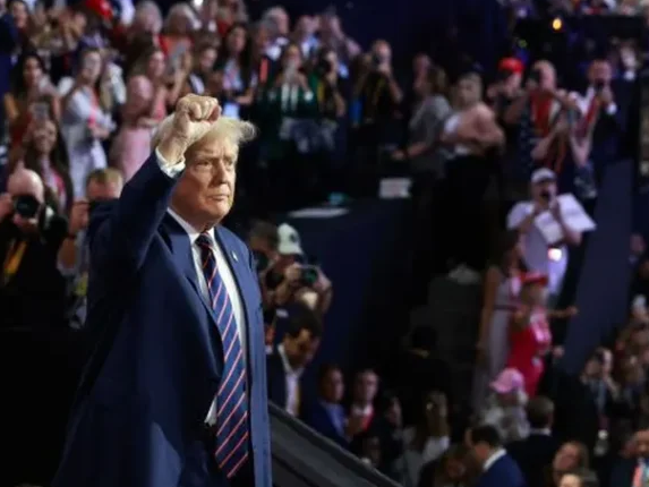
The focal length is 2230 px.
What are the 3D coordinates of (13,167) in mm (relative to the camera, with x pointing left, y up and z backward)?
(1345, 330, -9628)

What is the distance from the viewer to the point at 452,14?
1815cm

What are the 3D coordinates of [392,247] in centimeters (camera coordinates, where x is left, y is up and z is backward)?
(-42, -2, -1372)

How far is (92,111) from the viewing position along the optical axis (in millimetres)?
11598

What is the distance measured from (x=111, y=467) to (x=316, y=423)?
6.62 m

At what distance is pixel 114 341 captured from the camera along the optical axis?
420 centimetres

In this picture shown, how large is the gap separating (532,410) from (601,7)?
378 inches

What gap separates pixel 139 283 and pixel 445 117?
10.4m

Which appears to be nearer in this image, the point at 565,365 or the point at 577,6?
the point at 565,365

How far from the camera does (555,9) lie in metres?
18.7

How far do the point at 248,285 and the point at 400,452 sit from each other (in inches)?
279

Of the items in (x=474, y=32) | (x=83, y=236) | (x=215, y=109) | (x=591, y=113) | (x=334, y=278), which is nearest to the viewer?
(x=215, y=109)

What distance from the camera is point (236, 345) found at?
14.0ft

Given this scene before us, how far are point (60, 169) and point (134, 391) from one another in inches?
228

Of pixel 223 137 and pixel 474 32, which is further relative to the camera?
pixel 474 32

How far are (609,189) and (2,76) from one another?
16.8ft

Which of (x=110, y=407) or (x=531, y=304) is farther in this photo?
(x=531, y=304)

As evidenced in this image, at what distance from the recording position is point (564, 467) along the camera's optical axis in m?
10.2

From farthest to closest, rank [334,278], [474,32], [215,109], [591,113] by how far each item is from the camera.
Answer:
[474,32] → [591,113] → [334,278] → [215,109]

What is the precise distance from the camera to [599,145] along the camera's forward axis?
15.5 m

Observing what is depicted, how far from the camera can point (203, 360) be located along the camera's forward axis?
4.21 metres

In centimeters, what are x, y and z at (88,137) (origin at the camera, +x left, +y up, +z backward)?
(121, 55, -1149)

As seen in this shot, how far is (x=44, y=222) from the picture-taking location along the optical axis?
330 inches
